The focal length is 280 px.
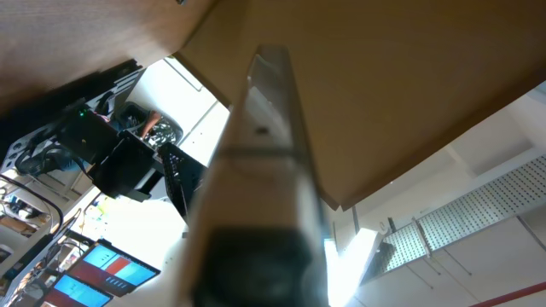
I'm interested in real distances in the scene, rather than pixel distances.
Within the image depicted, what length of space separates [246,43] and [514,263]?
2826 millimetres

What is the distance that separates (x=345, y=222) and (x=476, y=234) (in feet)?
4.436

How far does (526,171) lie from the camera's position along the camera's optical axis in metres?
2.086

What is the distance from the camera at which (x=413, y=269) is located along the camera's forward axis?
2513 millimetres

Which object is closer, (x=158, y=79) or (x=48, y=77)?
(x=48, y=77)

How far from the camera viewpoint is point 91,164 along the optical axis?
39.9cm

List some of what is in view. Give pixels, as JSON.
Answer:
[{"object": "phone", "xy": [259, 162]}]

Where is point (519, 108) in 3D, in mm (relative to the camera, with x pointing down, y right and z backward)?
(-298, 1617, -1798)

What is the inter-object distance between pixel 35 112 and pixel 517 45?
3.481ft

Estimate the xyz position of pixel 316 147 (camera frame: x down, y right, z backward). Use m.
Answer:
(-0.024, 0.144, -0.942)

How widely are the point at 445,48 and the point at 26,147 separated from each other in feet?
3.056

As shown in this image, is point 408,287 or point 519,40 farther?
point 408,287

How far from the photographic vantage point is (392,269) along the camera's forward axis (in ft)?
8.509

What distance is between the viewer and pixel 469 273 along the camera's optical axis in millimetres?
2403

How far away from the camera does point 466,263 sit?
235.2 centimetres

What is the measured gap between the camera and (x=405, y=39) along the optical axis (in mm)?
760

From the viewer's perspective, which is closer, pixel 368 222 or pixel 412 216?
pixel 412 216

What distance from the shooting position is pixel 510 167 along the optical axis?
7.190 feet
